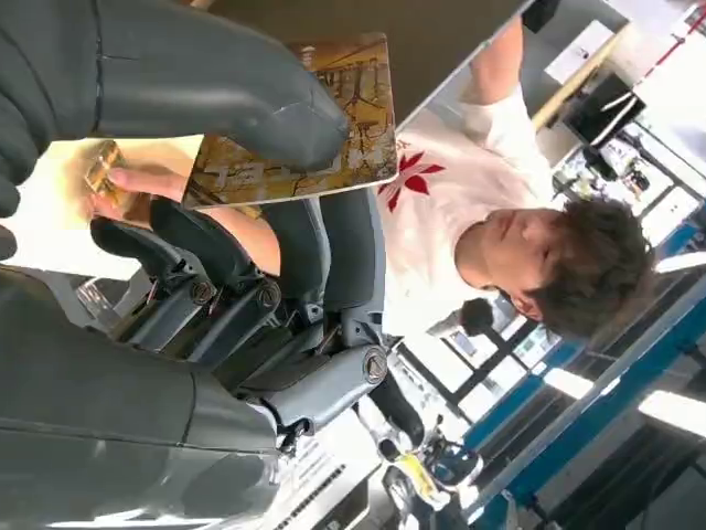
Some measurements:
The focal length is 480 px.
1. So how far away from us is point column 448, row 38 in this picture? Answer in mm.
346 millimetres
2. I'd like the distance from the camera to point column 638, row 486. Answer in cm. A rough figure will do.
304 centimetres
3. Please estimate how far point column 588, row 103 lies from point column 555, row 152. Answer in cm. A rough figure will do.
33 centimetres
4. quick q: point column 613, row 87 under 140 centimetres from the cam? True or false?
false
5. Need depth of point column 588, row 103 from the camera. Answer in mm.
2893 millimetres
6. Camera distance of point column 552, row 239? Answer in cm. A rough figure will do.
75 centimetres
